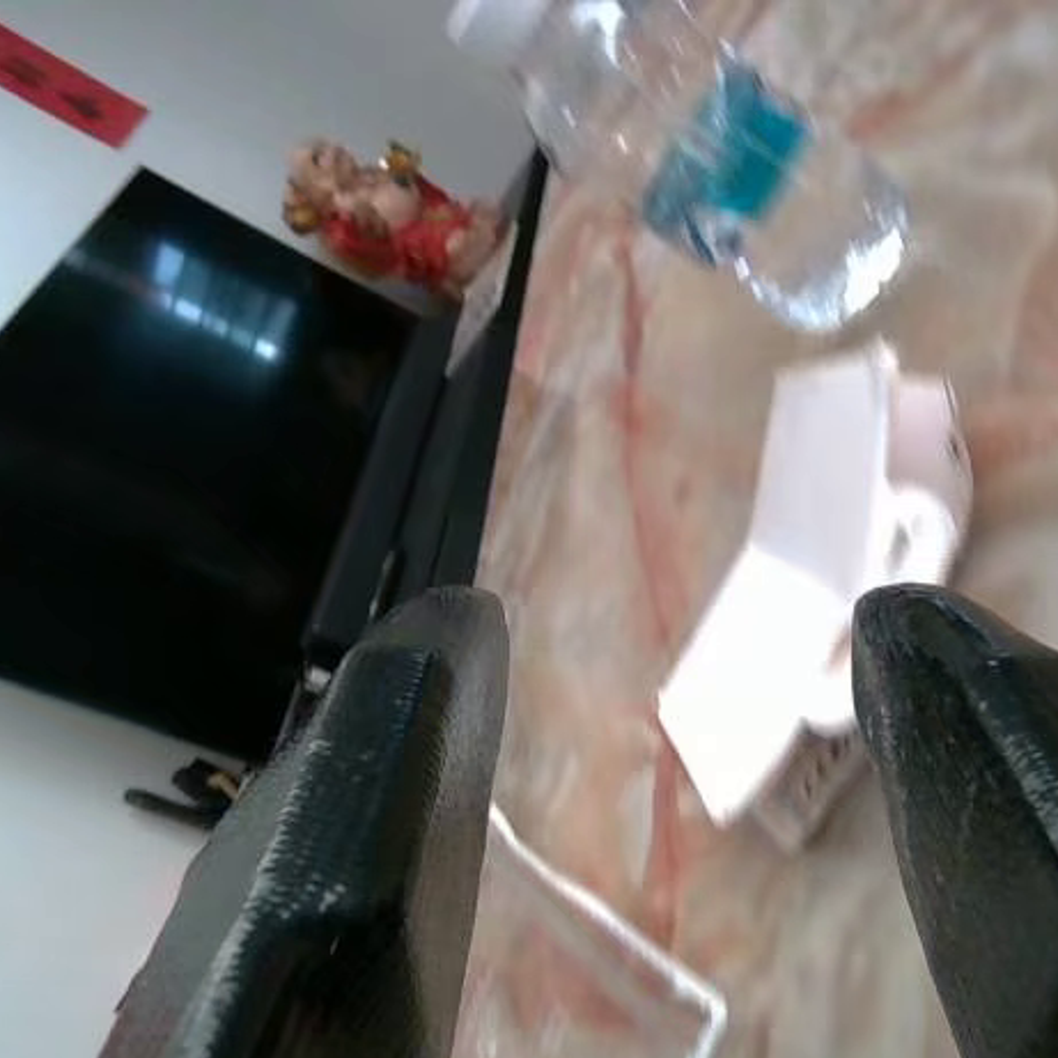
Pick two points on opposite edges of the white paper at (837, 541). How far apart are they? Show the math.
Real span ≈ 10.0 cm
Edge pixels: (734, 821), (899, 376)
Span in pixels = √((899 − 734)² + (821 − 376)²) = 475 px
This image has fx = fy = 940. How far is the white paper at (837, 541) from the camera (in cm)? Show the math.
Depth = focal length × real span / span in pixels = 940 × 10.0 / 475 = 19.8 cm
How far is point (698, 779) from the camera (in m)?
0.226
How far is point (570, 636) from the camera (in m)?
0.376
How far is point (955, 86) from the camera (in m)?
0.291
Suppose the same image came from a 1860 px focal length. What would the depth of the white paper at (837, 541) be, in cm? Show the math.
Depth = focal length × real span / span in pixels = 1860 × 10.0 / 475 = 39.2 cm
